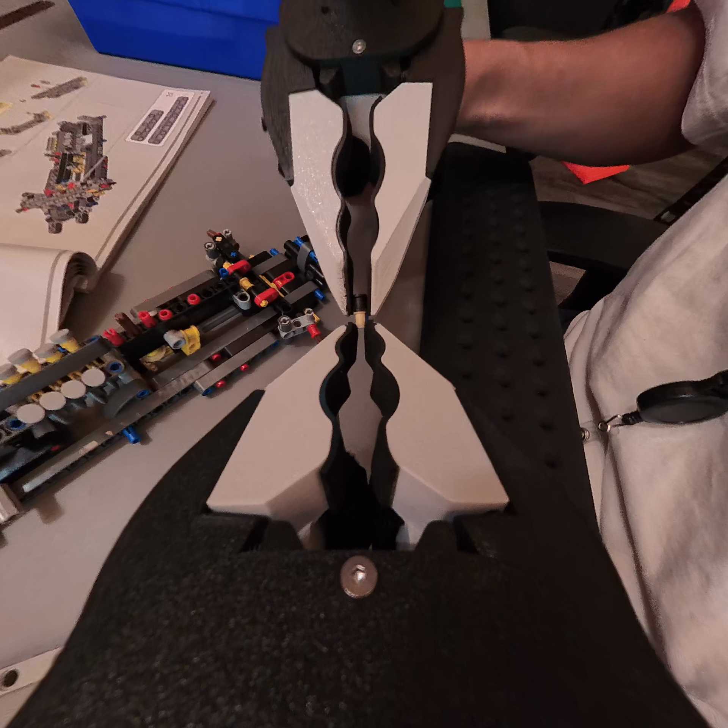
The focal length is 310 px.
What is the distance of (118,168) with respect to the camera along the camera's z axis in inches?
9.93

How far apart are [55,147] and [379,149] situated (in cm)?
30.1

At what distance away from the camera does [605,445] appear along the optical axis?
0.654ft

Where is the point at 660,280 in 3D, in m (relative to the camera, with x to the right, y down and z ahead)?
(0.183, -0.052, 0.189)

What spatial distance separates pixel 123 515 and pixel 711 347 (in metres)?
0.31

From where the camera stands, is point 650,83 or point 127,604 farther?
point 650,83

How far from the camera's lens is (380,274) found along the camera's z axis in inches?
5.49

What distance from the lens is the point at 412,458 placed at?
7.5 centimetres

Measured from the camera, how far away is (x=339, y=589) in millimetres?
48

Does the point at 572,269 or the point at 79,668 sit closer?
the point at 79,668

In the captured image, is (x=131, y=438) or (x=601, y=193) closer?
(x=131, y=438)

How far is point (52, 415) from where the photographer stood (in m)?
0.14

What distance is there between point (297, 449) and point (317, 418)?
12mm

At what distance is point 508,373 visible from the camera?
7.50 inches

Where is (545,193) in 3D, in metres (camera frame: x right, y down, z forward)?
(0.977, -0.919, 1.648)

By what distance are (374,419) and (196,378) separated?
0.10 m

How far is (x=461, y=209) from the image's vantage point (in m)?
0.27
